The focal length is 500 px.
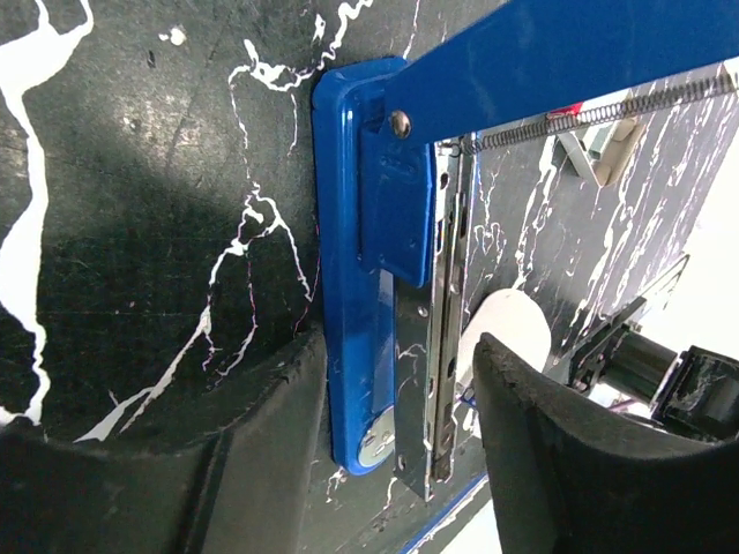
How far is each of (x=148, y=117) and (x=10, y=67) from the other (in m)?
0.020

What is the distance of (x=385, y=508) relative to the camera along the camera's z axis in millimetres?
252

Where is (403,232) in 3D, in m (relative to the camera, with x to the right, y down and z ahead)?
(0.008, -0.011, 0.120)

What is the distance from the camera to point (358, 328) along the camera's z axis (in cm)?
15.0

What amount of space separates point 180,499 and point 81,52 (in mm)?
68

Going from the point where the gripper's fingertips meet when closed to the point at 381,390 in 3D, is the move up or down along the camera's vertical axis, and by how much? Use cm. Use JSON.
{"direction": "down", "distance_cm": 2.1}

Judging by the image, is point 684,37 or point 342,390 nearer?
point 684,37

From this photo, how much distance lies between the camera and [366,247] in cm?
13.2

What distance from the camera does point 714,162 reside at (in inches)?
21.63

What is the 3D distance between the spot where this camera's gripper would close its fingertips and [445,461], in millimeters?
56

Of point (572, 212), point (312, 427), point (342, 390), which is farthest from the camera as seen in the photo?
point (572, 212)

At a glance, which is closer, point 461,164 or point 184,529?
point 184,529

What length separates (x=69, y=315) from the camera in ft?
0.315

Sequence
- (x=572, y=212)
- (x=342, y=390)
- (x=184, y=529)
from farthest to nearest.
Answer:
(x=572, y=212) > (x=342, y=390) > (x=184, y=529)

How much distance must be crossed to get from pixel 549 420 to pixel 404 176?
2.39 inches

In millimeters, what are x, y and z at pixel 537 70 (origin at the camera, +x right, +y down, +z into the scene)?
(27, -33, 79)

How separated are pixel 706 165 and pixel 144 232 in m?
0.597

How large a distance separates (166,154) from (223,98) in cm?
1.5

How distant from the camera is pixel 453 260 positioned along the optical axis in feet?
0.419

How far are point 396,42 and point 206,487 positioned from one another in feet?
0.356

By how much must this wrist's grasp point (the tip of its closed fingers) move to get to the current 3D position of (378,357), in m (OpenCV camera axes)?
(-0.005, 0.007, 0.013)

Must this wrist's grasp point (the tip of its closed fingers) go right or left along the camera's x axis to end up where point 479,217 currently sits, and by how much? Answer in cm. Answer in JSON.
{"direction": "right", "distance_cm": 3.6}

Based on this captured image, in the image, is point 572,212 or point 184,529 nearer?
point 184,529

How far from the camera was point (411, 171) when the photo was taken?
0.361 feet

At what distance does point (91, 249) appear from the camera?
9.4 cm

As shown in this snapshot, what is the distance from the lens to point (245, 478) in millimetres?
82

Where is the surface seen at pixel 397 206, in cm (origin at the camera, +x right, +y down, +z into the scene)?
(0.7, -1.7, 11.8)
